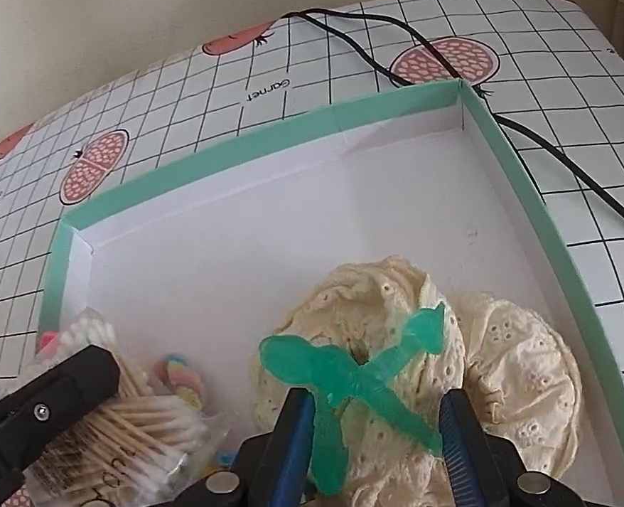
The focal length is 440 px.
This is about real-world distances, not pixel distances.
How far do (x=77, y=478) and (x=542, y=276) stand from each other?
184 millimetres

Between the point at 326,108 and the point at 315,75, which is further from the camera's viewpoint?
the point at 315,75

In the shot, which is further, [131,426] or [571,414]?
[131,426]

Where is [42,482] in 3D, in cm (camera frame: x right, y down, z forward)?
(-9.4, 7.3, 11.2)

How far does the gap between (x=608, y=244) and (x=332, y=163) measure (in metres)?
0.138

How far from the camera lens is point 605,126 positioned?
0.188 metres

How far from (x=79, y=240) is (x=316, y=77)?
17.8 centimetres

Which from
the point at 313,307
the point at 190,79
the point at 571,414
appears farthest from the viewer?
the point at 190,79

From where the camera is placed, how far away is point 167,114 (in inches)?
11.89

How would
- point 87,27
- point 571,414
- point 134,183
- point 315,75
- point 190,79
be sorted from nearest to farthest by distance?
1. point 571,414
2. point 134,183
3. point 315,75
4. point 190,79
5. point 87,27

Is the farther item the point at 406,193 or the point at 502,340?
the point at 406,193

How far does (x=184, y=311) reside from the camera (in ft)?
0.650

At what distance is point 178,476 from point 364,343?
0.073m

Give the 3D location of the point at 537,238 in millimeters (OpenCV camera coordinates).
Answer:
(85, -7, 149)

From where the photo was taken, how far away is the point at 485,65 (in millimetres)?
237

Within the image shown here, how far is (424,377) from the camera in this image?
11.1 cm

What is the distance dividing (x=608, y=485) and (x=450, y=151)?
164 mm

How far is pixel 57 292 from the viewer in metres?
0.204

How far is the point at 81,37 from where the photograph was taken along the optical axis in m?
0.389

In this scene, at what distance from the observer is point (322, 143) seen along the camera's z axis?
214 millimetres

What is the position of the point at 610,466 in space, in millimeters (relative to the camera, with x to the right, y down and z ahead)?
(98, 71, 108)

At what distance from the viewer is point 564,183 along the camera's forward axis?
0.581ft

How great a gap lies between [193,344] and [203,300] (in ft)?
0.071
